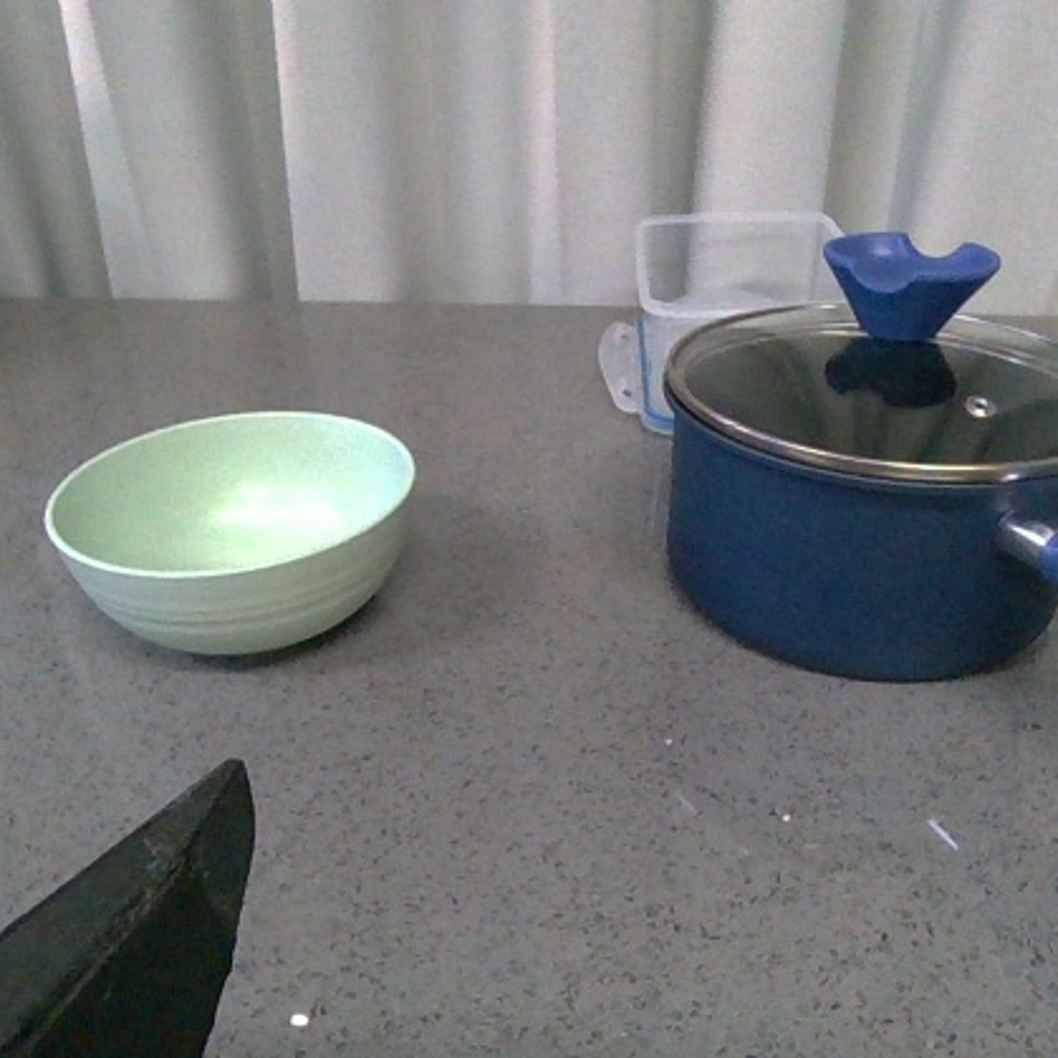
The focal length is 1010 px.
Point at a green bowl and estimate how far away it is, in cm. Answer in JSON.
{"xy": [228, 536], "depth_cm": 42.2}
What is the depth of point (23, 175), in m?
0.745
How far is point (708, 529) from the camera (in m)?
0.370
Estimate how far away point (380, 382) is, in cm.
61.9
